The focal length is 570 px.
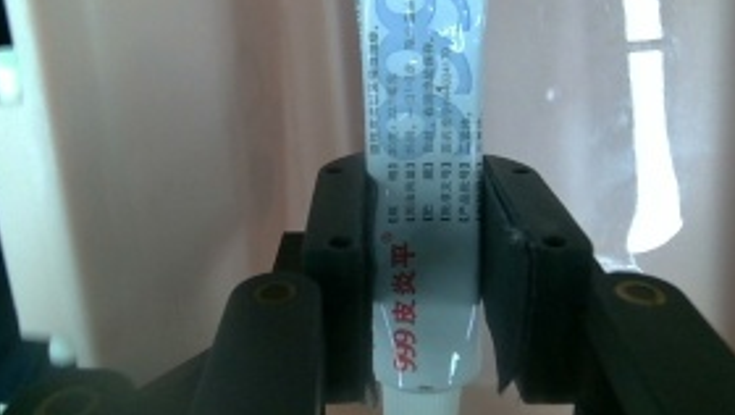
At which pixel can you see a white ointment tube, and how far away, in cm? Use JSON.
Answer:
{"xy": [426, 116], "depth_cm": 9.1}

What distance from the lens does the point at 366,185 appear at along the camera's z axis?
95 mm

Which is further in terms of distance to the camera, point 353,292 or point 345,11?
point 345,11

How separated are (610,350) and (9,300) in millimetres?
296

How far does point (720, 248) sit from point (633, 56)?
0.220ft

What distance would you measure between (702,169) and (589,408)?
13.0 cm

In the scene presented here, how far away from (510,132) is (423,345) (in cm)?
9.9

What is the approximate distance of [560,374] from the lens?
80 millimetres

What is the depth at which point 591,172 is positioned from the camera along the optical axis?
18.1cm

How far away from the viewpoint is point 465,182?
0.094 meters

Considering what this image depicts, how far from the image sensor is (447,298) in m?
0.101

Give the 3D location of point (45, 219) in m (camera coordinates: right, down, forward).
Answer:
(-0.043, 0.002, 0.076)

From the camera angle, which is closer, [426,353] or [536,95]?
[426,353]

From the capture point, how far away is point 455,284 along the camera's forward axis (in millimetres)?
100

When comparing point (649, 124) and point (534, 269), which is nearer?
point (534, 269)

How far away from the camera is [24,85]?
0.232 feet

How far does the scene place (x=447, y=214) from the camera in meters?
0.096

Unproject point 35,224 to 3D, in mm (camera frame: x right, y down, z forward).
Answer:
(-44, 2, 76)
